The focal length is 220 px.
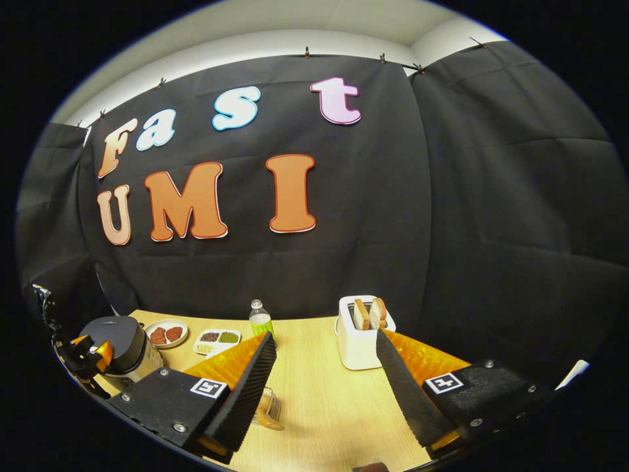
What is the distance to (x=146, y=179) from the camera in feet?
2.079

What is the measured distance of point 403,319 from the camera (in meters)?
0.834

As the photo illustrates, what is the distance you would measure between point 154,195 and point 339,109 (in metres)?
0.828

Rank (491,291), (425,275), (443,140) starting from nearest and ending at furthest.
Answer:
(491,291) → (443,140) → (425,275)

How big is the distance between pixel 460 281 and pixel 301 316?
651 millimetres

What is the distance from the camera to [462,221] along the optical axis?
0.604 meters

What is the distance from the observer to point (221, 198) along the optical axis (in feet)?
2.279

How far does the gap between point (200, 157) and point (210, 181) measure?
0.123 meters

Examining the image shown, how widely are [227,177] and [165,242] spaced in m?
0.398

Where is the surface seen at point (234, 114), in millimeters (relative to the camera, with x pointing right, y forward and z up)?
(-313, 639, 532)

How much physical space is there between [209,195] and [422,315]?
1031mm

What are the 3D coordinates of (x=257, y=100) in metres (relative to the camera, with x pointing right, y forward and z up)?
(-0.226, 0.638, 0.600)

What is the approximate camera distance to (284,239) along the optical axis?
0.754 m

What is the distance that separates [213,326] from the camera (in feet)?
2.310

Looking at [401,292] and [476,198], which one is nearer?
[476,198]

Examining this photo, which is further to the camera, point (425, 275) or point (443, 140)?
point (425, 275)

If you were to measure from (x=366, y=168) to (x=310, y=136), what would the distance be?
0.247 metres

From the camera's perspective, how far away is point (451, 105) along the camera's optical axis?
529 mm

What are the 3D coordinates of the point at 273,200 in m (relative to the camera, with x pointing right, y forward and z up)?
(-0.145, 0.726, 0.141)

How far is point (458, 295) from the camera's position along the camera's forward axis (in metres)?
0.609

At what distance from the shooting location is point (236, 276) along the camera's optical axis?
2.510 ft

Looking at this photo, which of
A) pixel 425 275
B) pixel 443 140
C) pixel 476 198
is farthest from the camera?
pixel 425 275
